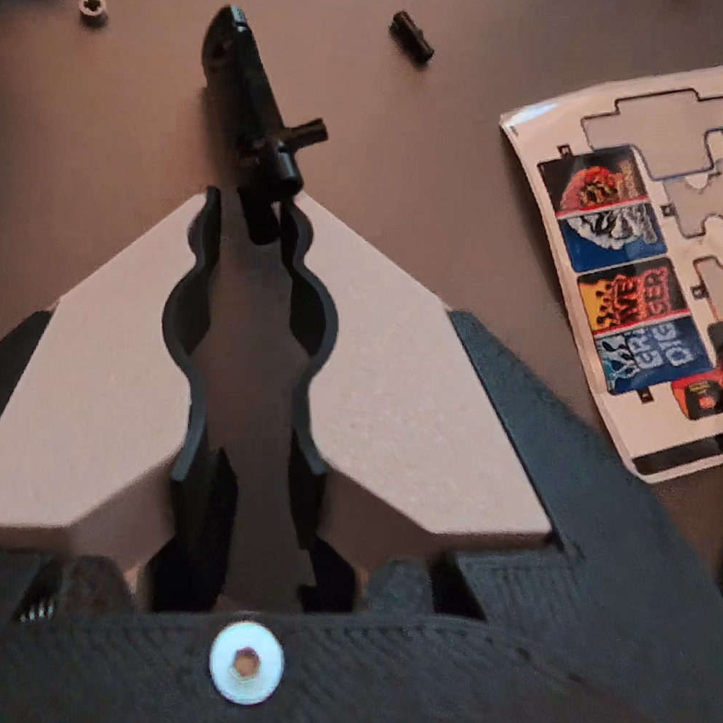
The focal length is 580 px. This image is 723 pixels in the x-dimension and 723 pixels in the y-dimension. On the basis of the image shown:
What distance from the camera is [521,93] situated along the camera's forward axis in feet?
0.572

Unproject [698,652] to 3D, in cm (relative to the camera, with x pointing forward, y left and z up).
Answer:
(6.6, -2.9, -2.5)

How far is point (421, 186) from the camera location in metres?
0.164

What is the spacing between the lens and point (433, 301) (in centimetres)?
10.0

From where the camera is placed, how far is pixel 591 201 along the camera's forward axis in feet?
0.571

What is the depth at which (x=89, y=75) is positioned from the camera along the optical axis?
0.140 metres

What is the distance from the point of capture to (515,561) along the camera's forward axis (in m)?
0.069

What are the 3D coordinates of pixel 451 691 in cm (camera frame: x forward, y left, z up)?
(5.5, -0.6, -2.6)

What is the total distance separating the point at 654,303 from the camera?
17.8cm

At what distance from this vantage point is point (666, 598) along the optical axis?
0.069 m

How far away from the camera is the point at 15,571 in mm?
59

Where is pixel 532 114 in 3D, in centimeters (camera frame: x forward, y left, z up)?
(17.2, -4.8, 7.4)
